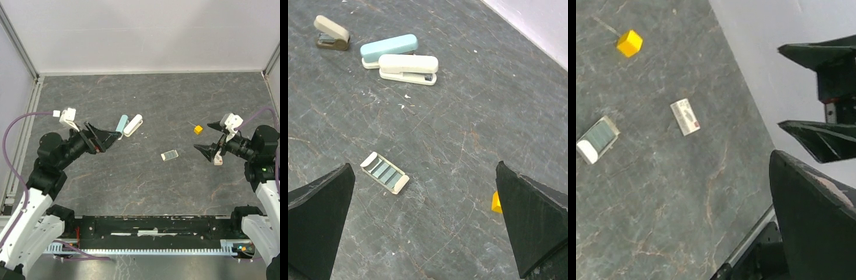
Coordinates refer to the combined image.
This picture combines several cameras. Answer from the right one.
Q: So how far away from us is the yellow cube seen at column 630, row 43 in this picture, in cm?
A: The depth is 53.4 cm.
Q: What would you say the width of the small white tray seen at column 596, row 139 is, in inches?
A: About 1.3 in across.
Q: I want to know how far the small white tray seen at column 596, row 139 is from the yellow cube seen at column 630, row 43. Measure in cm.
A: Roughly 16.7 cm in a straight line.
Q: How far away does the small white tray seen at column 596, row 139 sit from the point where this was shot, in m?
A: The small white tray seen at column 596, row 139 sits about 0.437 m away.
